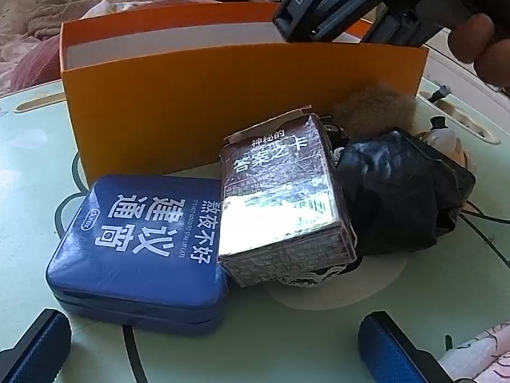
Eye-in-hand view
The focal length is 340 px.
If the black bag at [404, 195] gets towed away from the middle of the image, which side goes first, left or right?
a) left
b) right
b) right
If the blue case at [137, 250] swapped spots with whatever lies at the centre of the frame, would the centre item head left or right?
a) right
b) left
b) left
To slide the blue case at [137, 250] away from the centre of the photo, which side of it should you push on, right or left?
a) right
b) left
a) right
